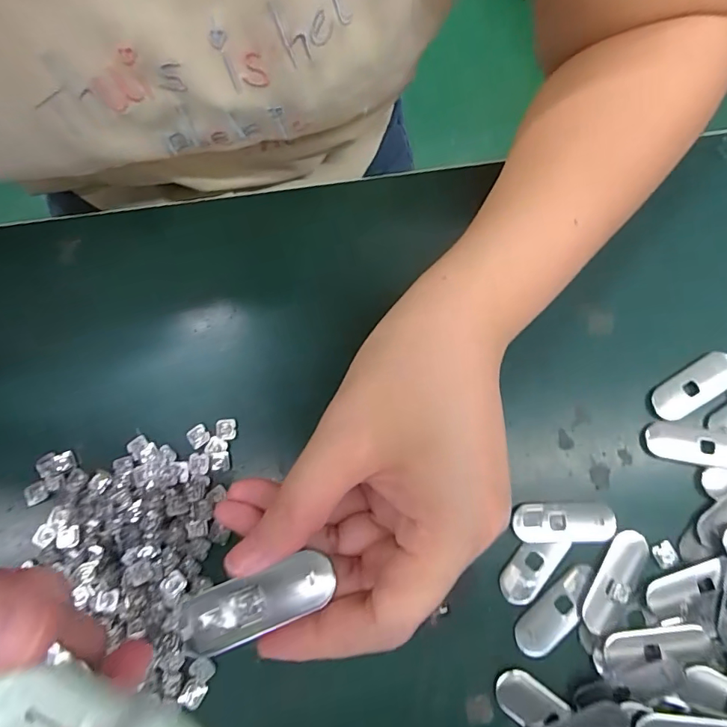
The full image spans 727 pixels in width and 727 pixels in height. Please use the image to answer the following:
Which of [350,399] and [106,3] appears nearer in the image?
[350,399]

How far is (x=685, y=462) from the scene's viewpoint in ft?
0.78

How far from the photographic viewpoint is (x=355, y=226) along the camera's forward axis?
0.32m

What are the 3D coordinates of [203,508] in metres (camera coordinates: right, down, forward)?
(-0.080, 0.072, 0.232)

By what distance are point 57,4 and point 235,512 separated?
0.683 feet

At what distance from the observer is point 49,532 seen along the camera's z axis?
0.23m

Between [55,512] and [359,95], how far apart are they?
0.876 feet

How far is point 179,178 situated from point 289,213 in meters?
0.07

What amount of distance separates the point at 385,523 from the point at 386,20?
222mm

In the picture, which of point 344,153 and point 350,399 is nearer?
point 350,399

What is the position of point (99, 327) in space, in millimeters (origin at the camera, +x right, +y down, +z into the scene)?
(-202, -28, 357)

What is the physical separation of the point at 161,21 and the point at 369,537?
0.742ft

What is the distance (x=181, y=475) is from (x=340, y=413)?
12.8cm

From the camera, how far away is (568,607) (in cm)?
22.5

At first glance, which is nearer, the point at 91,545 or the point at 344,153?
the point at 91,545

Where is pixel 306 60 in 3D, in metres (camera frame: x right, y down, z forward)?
(-0.026, -0.139, 0.214)

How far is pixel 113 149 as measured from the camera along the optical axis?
239mm

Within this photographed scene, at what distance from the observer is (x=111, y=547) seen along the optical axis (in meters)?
0.23

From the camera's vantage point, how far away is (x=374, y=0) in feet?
0.68

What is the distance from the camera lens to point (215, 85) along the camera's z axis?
22.0 cm

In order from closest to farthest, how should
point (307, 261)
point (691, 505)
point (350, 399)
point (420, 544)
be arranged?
1. point (420, 544)
2. point (350, 399)
3. point (691, 505)
4. point (307, 261)

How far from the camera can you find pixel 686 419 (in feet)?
0.80

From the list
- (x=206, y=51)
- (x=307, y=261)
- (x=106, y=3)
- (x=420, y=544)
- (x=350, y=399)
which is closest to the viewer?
(x=420, y=544)
